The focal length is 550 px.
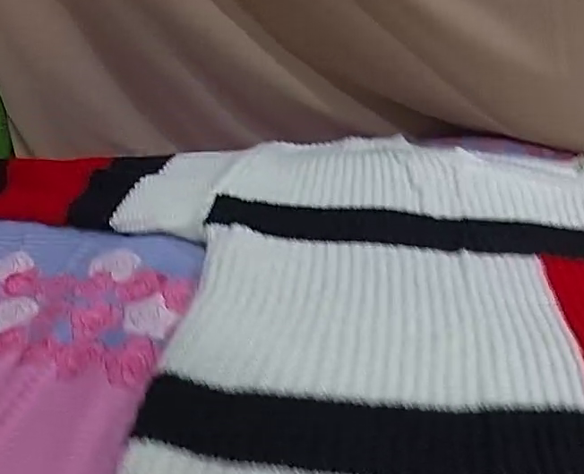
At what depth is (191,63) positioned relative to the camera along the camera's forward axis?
0.546m

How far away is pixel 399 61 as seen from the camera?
0.503 metres

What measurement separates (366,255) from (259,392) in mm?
138

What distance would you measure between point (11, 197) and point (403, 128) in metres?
0.394

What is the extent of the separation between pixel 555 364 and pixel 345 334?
112mm

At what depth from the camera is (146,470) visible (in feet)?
0.660

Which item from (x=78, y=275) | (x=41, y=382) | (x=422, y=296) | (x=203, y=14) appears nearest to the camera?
(x=41, y=382)

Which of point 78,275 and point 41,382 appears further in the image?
point 78,275

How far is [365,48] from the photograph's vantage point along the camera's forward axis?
1.653 ft

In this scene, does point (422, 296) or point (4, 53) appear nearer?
point (422, 296)

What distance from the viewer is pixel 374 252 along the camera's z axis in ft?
1.159

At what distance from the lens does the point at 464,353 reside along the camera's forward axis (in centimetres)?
26.5

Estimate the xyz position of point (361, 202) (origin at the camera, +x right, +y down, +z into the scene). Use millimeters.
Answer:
(50, -26, 404)

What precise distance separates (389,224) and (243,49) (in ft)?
0.852

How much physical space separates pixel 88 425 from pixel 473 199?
0.315 m

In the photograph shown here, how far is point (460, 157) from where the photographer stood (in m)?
0.443

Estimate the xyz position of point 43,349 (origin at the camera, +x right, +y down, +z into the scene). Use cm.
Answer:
(-14.6, 6.1, 29.6)

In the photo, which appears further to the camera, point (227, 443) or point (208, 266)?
point (208, 266)

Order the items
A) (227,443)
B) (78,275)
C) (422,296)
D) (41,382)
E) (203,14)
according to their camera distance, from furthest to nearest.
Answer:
(203,14)
(78,275)
(422,296)
(41,382)
(227,443)

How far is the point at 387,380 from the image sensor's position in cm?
24.9

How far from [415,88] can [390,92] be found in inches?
1.09

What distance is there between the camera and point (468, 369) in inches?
10.02

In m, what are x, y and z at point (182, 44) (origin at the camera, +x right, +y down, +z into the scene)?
(-0.107, -0.201, 0.533)
